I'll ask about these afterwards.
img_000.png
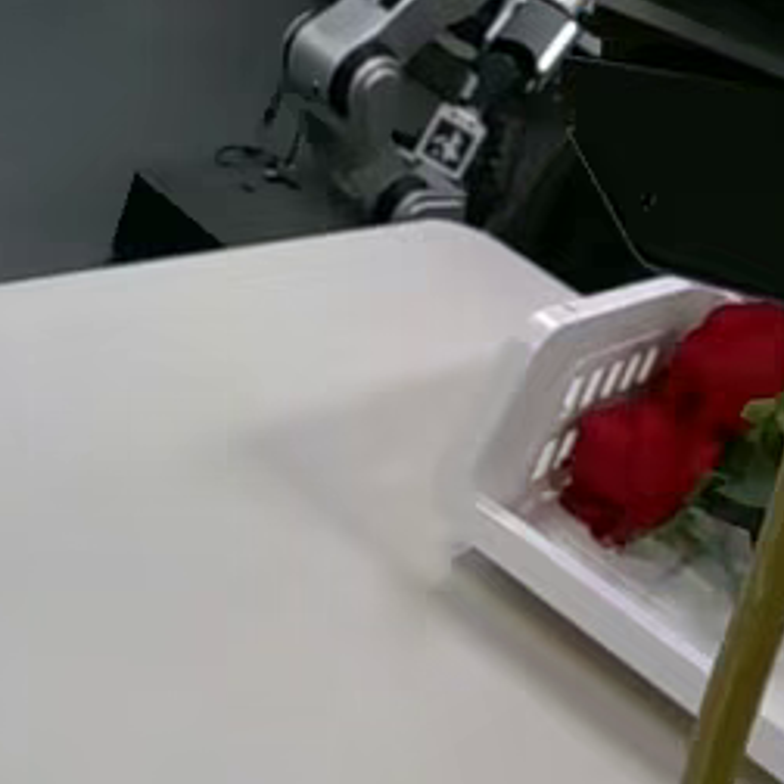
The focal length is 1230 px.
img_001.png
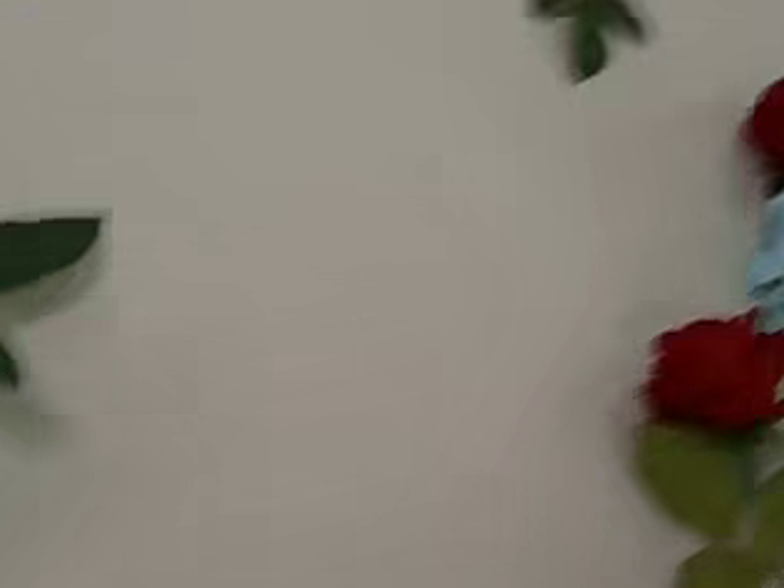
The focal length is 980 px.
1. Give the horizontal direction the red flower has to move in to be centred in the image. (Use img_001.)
left
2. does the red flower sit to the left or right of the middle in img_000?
right
